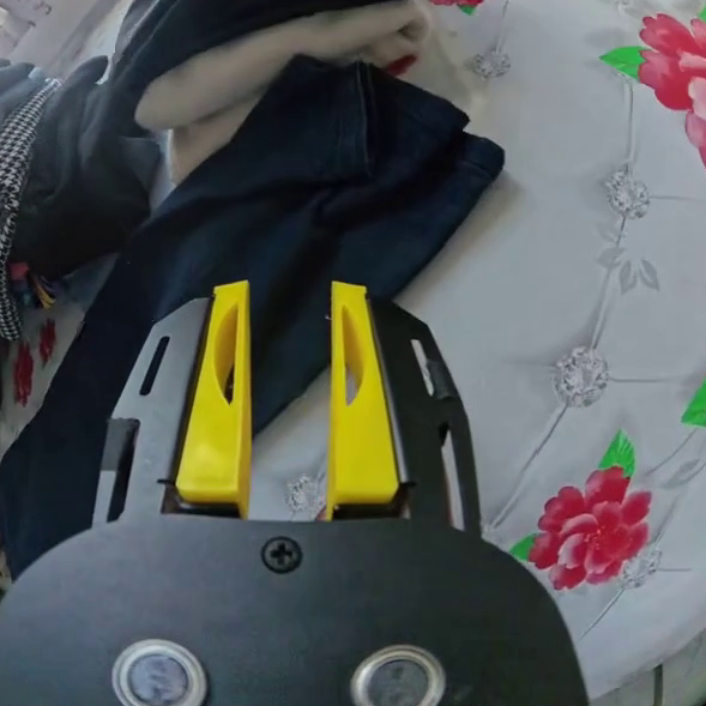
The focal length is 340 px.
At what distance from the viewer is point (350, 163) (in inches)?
7.80

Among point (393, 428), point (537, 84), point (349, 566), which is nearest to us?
point (349, 566)

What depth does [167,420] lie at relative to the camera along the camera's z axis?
0.069 metres

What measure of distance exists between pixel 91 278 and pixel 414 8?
0.455m

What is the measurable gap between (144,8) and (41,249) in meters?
0.289

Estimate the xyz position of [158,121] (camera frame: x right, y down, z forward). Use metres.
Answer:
(-0.166, -0.205, 0.218)

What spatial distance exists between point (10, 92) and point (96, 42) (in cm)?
82.3

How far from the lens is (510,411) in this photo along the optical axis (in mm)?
194

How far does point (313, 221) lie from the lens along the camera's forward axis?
0.701 feet

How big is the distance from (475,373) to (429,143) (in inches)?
5.72

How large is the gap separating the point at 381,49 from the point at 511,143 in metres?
0.132

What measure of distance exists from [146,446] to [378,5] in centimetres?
30.4

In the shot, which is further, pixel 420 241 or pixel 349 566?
pixel 420 241

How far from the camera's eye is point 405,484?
0.070 m

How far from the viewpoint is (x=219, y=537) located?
49 millimetres

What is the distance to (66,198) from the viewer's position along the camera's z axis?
0.773ft

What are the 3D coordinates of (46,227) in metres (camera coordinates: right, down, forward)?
(-0.320, -0.125, 0.239)

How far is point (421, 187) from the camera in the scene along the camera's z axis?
0.205 metres

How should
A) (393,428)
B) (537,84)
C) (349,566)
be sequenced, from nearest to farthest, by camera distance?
(349,566)
(393,428)
(537,84)

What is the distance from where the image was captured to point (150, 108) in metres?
0.203

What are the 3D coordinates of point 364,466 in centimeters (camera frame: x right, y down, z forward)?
(0.3, 2.4, 7.1)

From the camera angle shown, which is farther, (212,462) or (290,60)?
(290,60)

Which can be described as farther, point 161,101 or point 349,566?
point 161,101
